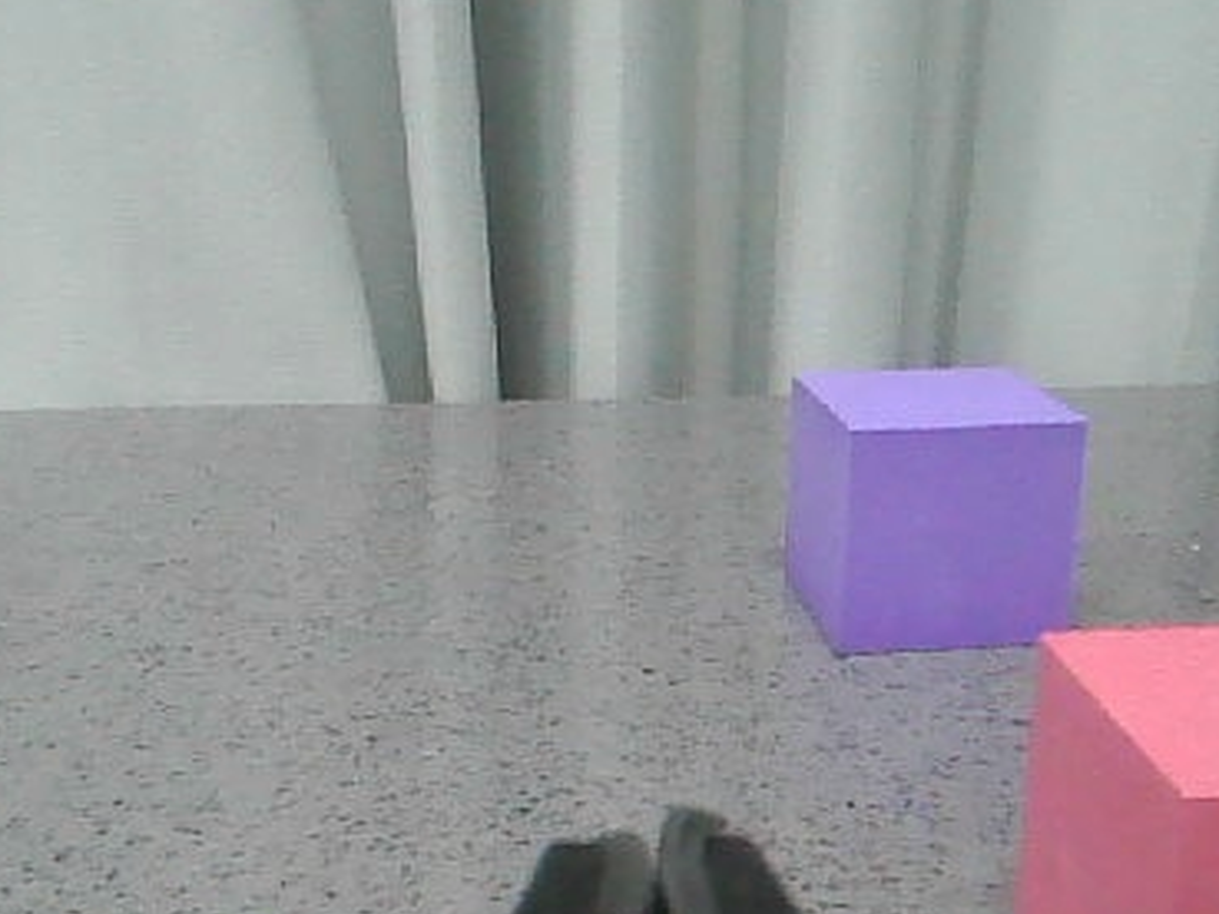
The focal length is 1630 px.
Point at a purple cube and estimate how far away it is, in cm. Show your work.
Location: (932, 478)
Edges: (790, 509), (1078, 509)
Size in pixels = 1078 - 790 = 288 px
Actual size ≈ 7.7 cm
Distance from the camera = focal length · actual size / size in pixels = 1630 · 7.7 / 288 = 43.6 cm
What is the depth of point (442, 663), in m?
0.412
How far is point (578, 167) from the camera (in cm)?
62.7
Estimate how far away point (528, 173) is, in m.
0.637
